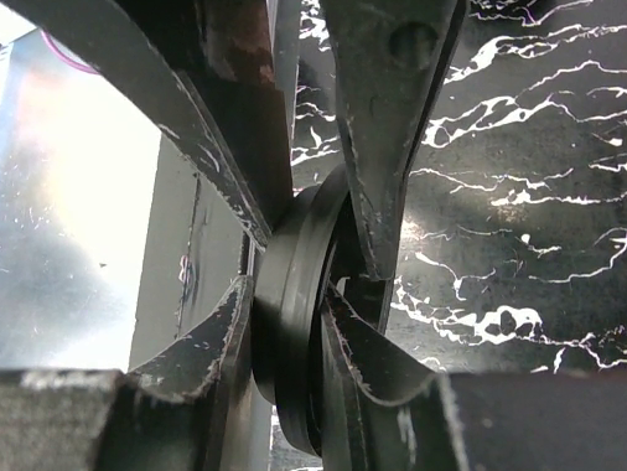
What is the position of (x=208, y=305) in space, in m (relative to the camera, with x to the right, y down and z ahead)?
(-0.098, 0.065, 0.451)

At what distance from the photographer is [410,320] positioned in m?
0.374

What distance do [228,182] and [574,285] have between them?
300mm

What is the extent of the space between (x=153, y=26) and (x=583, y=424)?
0.262 ft

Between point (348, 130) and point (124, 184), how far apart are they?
497 millimetres

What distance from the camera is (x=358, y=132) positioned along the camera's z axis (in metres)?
0.094

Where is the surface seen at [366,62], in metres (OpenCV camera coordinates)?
(0.009, -0.028, 0.079)

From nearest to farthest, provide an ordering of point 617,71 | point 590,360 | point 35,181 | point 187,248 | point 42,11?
point 42,11 < point 590,360 < point 617,71 < point 187,248 < point 35,181

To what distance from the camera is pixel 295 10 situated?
1.645 ft

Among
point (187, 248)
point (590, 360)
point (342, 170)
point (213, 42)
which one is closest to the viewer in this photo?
point (213, 42)

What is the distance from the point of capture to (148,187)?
0.520 m

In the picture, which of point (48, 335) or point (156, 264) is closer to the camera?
point (156, 264)

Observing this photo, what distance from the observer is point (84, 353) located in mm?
500

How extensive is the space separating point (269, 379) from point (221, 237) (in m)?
0.356

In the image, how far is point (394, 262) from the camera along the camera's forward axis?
0.135 meters

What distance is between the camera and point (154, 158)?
0.527m

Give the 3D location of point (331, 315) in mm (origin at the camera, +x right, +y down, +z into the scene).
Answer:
(4, 18, 113)

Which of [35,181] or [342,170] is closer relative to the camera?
[342,170]

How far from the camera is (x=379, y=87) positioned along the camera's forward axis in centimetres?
8.4

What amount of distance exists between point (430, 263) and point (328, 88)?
19.4 cm

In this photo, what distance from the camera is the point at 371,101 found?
0.285 feet

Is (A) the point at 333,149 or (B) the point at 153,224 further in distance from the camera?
(B) the point at 153,224

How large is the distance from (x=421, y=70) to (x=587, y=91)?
347mm
